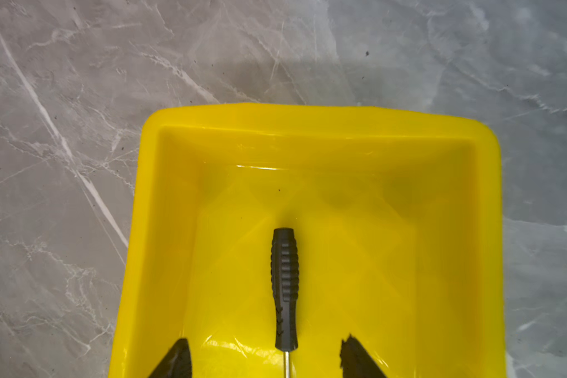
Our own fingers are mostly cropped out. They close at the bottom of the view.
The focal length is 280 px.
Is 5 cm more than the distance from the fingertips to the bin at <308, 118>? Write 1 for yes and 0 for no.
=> 0
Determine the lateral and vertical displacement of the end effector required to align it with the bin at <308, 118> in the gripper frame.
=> right: 1.9 cm, up: 5.7 cm
